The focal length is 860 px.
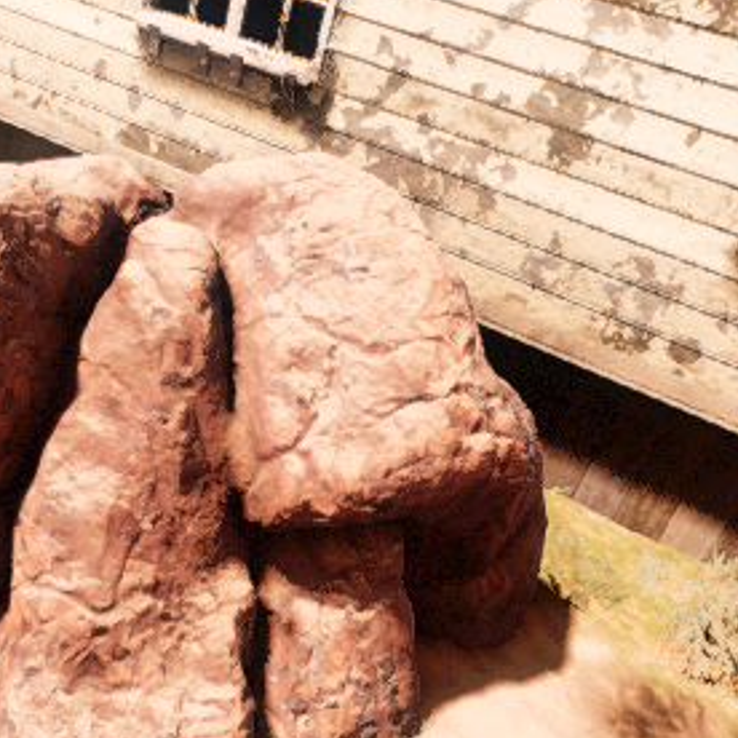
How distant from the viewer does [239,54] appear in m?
5.54

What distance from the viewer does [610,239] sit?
501 cm

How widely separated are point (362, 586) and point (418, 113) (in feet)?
10.3

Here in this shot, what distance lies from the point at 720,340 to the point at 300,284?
2.70m

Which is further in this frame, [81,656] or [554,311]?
[554,311]

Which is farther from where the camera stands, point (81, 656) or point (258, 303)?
point (258, 303)

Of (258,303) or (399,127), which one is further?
(399,127)

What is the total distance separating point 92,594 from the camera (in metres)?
2.72

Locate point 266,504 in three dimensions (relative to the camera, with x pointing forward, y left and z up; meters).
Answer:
(2.99, 0.37, -0.49)

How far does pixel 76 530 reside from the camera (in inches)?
108

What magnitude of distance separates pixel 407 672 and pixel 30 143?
5253mm

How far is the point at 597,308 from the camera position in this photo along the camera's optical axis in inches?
201

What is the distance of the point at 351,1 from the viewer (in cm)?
528

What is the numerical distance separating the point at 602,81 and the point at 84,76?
357 cm

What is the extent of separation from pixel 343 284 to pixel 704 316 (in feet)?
8.11

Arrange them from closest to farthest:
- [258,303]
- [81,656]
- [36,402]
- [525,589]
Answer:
1. [81,656]
2. [36,402]
3. [258,303]
4. [525,589]

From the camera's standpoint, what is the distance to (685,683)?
13.6 feet

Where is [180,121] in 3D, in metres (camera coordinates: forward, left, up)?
(5.94, 1.30, 1.65)

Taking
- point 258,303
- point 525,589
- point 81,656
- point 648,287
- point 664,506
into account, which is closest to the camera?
point 81,656

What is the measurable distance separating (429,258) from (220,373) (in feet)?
3.56

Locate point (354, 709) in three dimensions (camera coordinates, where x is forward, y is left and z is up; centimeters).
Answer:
(306, 6, -127)

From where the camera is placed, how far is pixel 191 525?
2.93 metres

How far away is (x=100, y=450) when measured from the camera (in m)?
2.84
